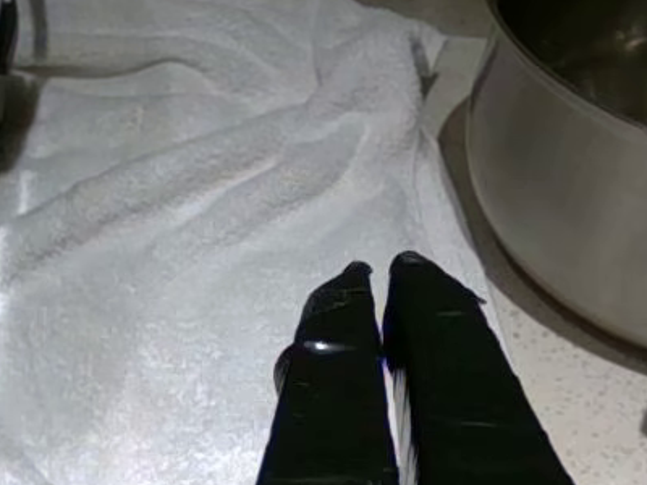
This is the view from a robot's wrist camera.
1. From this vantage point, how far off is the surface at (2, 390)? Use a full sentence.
The camera sees the surface at (2, 390) at a depth of 15.2 inches.
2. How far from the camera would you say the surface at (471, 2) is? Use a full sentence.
As far as I can tell, the surface at (471, 2) is 24.8 inches from the camera.
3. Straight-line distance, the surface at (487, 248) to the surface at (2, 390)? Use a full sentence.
The real-world distance between the surface at (487, 248) and the surface at (2, 390) is approximately 8.7 inches.
